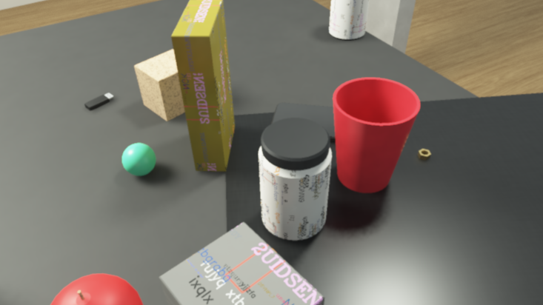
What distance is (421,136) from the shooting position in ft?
1.90

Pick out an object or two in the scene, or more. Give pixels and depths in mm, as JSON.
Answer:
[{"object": "ball", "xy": [138, 159], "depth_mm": 508}, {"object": "cup", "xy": [369, 141], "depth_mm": 441}, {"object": "box", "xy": [205, 82], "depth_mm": 451}, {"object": "plug", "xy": [98, 101], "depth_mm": 648}]

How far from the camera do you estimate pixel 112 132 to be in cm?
60.3

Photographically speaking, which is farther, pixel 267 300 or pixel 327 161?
pixel 327 161

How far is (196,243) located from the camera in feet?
1.49

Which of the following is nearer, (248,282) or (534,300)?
(248,282)

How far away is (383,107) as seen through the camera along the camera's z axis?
0.50 metres

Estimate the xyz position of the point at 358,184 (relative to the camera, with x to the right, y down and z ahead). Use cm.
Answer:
(9.8, 3.7, 49.5)

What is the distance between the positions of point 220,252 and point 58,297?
154 millimetres

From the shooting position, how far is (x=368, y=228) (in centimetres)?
46.3

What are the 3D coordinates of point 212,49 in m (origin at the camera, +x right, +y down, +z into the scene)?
(-0.059, -0.103, 0.435)

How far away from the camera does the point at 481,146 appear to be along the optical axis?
0.56 meters

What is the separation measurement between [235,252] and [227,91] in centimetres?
28.6

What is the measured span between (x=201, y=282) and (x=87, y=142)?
39.6cm

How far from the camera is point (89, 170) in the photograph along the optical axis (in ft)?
1.78

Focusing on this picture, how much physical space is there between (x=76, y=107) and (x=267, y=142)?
39.2cm

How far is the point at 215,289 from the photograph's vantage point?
0.26m
